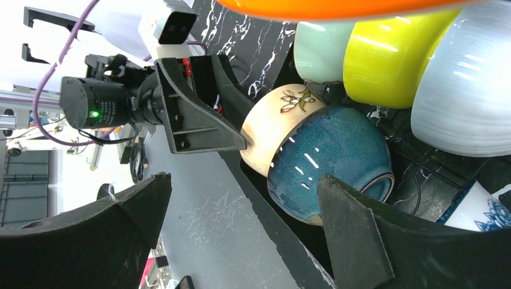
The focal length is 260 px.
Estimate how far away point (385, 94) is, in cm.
20.5
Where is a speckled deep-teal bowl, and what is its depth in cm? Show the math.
Position in the image: (334, 144)
Opposite edges: (268, 186), (385, 142)
Span in the image = sqrt((385 - 268)^2 + (186 - 142)^2) = 125 px
Physical span: about 10.7 cm
Depth = focal length * physical span / span in the image = 260 * 10.7 / 125 = 22.3 cm
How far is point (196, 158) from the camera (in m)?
0.61
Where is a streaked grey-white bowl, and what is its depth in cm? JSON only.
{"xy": [462, 102], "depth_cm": 14.1}
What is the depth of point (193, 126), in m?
0.29
